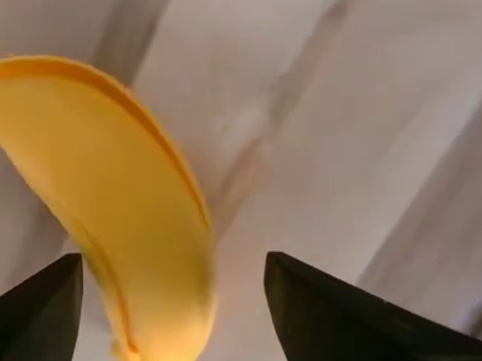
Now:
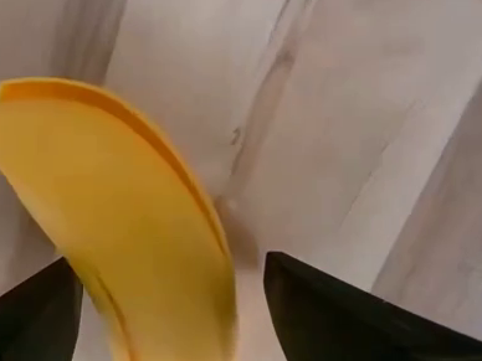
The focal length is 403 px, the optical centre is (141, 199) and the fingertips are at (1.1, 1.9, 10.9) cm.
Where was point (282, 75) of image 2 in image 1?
[330, 29]
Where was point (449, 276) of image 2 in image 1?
[454, 244]
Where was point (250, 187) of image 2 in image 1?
[284, 133]
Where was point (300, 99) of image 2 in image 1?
[344, 53]
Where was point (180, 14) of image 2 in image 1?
out of view
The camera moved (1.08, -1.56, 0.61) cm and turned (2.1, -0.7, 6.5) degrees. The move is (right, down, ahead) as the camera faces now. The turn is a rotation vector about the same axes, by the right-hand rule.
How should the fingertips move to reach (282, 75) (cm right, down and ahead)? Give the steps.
Same point in image 1: (330, 29)
Lens distortion: small
Corrected for the turn = (330, 29) rotated by (-2.1, 0.7, -6.5) degrees = (314, 25)
Parallax in y = 25 - 75 = -50 px
Pixels from centre = 25 - 199 = -174 px
Depth = (focal length * move down - pixels from centre * move ahead) / parallax = (403 * (-1.56) - (-174) * 0.61) / (-50) = (-628.68 - (-106.14)) / (-50) = -522.54 / (-50) = 10.5 cm
Right of the camera = (x - centre x) * depth / focal length = (282 - 141) * 10.5 / 403 = 3.7 cm
Down from the camera = (y - centre y) * depth / focal length = (75 - 199) * 10.5 / 403 = -3.2 cm
From the fingertips = (right, down, depth) - fingertips = (3.7, -3.2, 10.5) - (1.1, 1.9, 10.9) = (2.6, -5.1, -0.4) cm
Is that point where the fingertips would close? no
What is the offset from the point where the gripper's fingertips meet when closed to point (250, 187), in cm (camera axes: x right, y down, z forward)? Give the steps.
Same point in image 1: (284, 133)
Lens distortion: small
Corrected for the turn = (284, 133) rotated by (-2.1, 0.7, -6.5) degrees = (281, 132)
Parallax in y = 132 - 187 = -55 px
Pixels from centre = 132 - 199 = -67 px
Depth = (focal length * move down - pixels from centre * move ahead) / parallax = (403 * (-1.56) - (-67) * 0.61) / (-55) = (-628.68 - (-40.87)) / (-55) = -587.81 / (-55) = 10.7 cm
Right of the camera = (x - centre x) * depth / focal length = (250 - 141) * 10.7 / 403 = 2.9 cm
Down from the camera = (y - centre y) * depth / focal length = (187 - 199) * 10.7 / 403 = -0.3 cm
From the fingertips = (right, down, depth) - fingertips = (2.9, -0.3, 10.7) - (1.1, 1.9, 10.9) = (1.8, -2.2, -0.2) cm
Is that point where the fingertips would close? no
